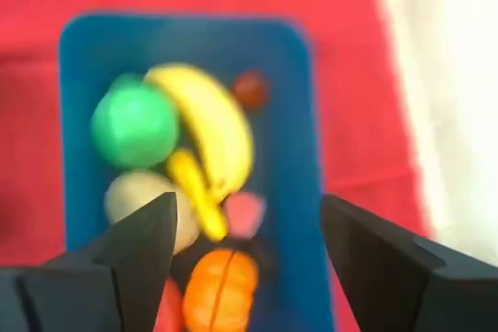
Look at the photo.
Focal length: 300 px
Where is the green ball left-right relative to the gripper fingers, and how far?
Left 5.6 cm

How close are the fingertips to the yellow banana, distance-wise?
8.3 cm

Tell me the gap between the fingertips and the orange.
7.2 cm

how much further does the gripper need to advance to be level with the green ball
5.8 cm

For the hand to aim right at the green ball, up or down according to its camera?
Up

